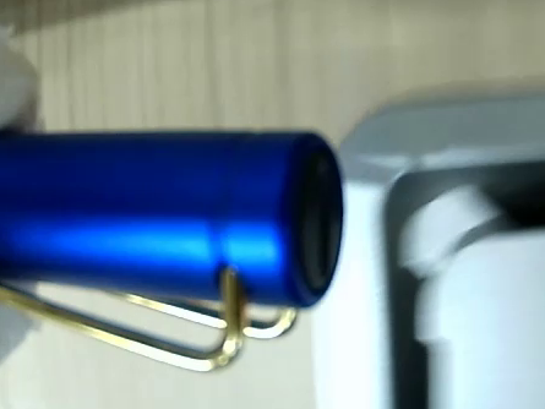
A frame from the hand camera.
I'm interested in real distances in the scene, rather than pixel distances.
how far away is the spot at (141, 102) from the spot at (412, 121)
roughly 4.2 centimeters
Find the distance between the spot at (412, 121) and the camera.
About 10.3 centimeters from the camera.
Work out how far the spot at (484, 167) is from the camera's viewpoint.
Estimated at 10.1 centimeters.
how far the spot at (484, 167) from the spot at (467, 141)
Somewhere around 0.4 centimeters.
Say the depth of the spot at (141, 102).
Depth: 11.3 centimeters.
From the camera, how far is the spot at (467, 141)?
Approximately 10.2 centimeters.
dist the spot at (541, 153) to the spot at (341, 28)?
Approximately 3.5 centimeters.
